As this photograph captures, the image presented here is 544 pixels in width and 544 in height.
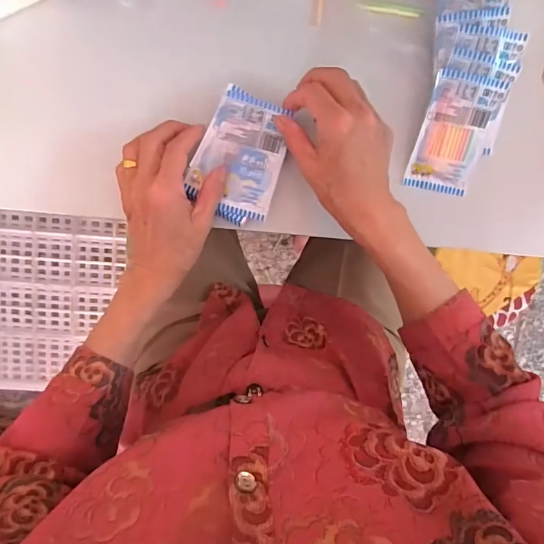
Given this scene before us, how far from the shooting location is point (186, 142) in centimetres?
35.8

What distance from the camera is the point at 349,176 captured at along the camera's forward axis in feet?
1.087

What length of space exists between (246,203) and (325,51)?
0.163 metres

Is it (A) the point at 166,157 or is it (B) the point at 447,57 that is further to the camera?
(B) the point at 447,57

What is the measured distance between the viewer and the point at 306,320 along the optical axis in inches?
19.42

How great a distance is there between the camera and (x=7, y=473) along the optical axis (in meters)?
0.304

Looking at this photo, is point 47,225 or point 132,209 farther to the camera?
point 47,225

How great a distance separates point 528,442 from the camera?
292mm

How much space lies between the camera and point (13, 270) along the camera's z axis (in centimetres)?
72.2

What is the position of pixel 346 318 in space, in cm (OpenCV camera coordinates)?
(9.5, 6.1, 52.2)

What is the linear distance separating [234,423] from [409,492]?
4.90 inches

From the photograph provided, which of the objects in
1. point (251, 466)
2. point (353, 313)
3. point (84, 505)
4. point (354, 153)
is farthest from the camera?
point (353, 313)

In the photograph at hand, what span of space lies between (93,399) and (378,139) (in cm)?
32.0

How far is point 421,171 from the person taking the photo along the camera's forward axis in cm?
41.4

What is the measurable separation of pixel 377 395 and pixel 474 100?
29.6cm

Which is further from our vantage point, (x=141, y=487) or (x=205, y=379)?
(x=205, y=379)

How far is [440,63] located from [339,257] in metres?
0.249

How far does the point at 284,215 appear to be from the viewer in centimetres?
41.6

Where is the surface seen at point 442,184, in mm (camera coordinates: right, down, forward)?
(169, -86, 418)

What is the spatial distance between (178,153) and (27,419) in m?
0.261

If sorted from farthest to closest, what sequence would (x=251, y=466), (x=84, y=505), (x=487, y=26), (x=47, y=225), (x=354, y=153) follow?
1. (x=47, y=225)
2. (x=487, y=26)
3. (x=354, y=153)
4. (x=251, y=466)
5. (x=84, y=505)

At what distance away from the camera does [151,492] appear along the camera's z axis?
24.3 cm

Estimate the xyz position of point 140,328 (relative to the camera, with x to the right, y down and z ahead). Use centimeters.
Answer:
(-11.8, 5.1, 35.6)
